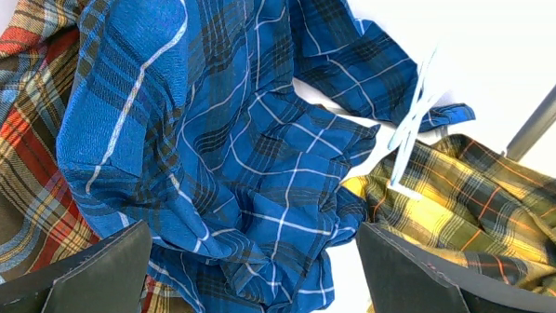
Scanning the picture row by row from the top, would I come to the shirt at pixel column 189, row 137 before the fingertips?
Yes
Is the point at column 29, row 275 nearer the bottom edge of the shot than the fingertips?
Yes
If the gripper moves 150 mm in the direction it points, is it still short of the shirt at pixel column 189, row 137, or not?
Yes
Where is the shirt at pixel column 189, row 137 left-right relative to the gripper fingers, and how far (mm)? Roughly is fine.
Left by 74 mm
